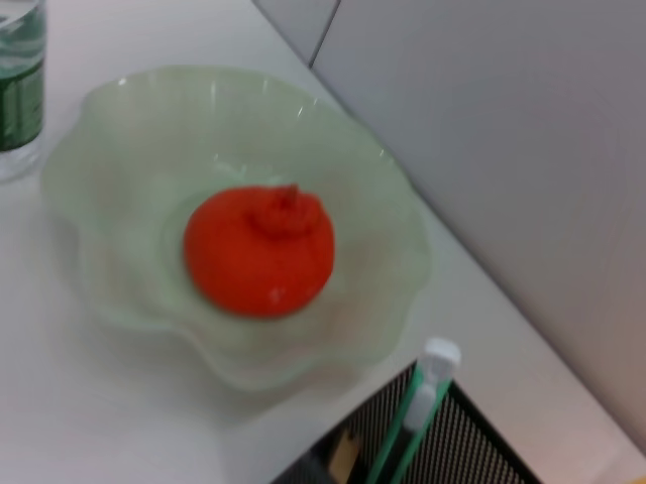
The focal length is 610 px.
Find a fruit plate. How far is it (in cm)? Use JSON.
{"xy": [122, 112], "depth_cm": 36.0}
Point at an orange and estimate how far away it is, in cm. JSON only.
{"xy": [259, 249], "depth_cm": 33.6}
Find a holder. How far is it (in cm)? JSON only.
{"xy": [464, 444], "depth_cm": 27.1}
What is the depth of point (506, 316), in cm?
44.3
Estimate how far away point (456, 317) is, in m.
0.425
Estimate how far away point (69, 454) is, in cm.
29.0
